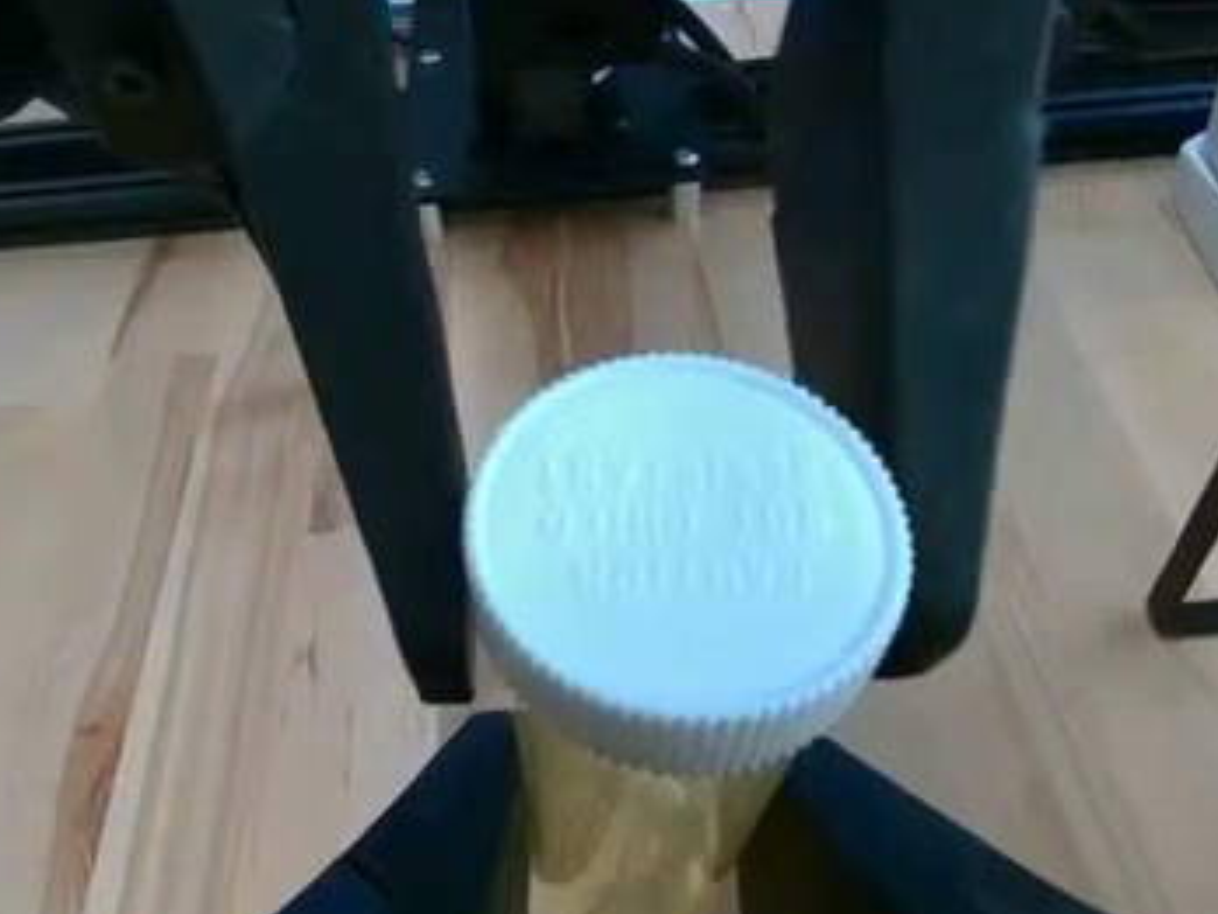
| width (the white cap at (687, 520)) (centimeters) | 2.5 |
